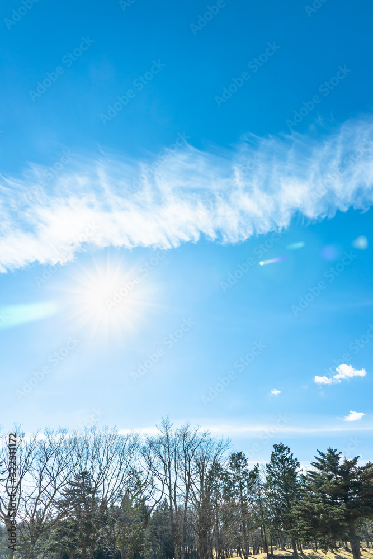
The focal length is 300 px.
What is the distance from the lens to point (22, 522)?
30.0 metres

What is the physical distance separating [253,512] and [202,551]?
1332cm

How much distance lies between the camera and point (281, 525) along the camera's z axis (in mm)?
43531

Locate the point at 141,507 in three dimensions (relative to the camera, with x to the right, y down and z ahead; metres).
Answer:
(-5.43, 27.34, 35.69)

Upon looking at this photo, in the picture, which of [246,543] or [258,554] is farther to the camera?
[258,554]

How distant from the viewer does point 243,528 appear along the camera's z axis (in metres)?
44.1

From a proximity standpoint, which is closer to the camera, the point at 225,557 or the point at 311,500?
the point at 311,500

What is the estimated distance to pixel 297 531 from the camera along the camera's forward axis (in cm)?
3428

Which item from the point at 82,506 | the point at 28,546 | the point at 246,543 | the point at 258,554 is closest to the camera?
the point at 28,546

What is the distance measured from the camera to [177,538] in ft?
117

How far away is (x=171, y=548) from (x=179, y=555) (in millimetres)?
9356

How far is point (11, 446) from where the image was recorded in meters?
25.2

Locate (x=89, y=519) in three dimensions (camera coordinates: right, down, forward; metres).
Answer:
(-11.18, 27.54, 34.19)

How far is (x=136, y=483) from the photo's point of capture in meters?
37.7

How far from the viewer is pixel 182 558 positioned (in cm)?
3662

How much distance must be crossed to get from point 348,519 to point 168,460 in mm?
19880

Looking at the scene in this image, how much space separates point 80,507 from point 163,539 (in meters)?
25.7

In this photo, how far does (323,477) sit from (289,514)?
885cm

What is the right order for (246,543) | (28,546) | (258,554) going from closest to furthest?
(28,546) < (246,543) < (258,554)

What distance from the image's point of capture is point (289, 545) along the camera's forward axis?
71.4 metres

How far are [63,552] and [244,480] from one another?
31144 mm

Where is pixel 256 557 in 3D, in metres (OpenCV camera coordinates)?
(10.28, 40.92, 43.75)

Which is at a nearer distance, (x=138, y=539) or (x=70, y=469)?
(x=70, y=469)
